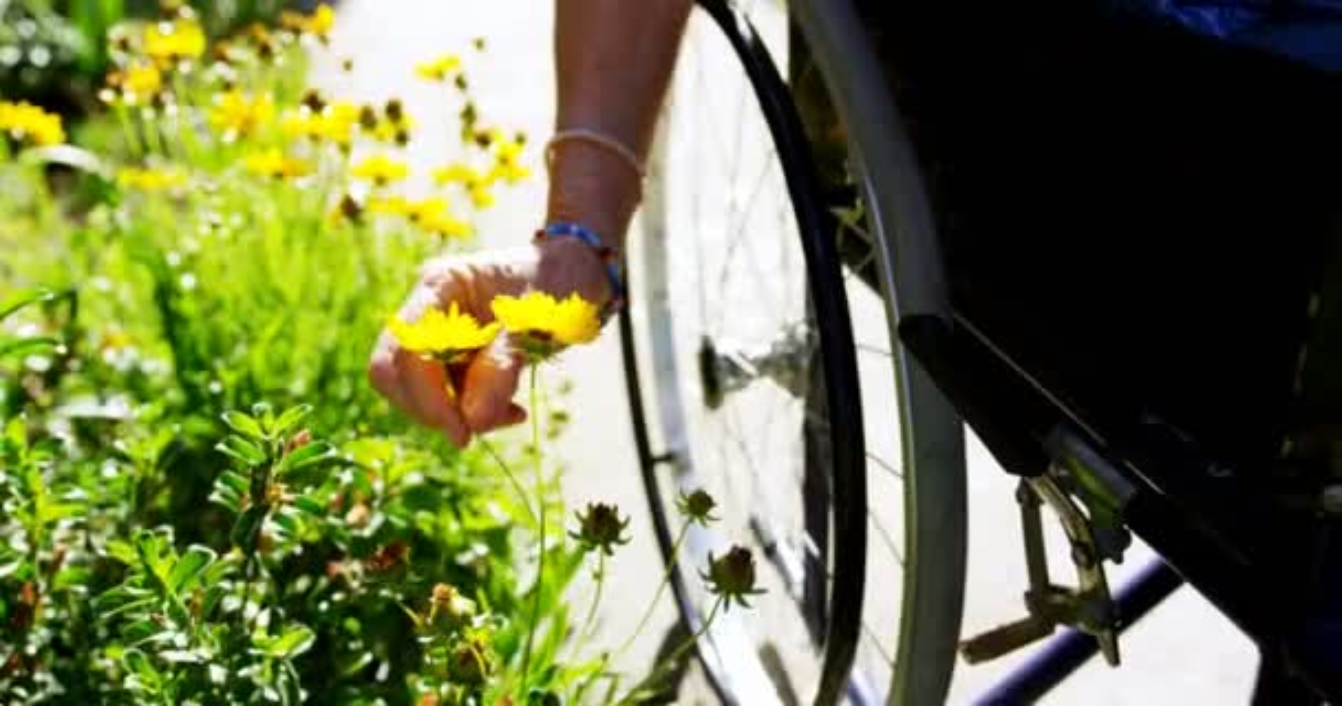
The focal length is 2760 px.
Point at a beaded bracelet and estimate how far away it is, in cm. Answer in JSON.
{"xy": [601, 254], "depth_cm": 159.0}
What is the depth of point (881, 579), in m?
2.054
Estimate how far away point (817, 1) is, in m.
1.531
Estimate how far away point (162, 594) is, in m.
1.564
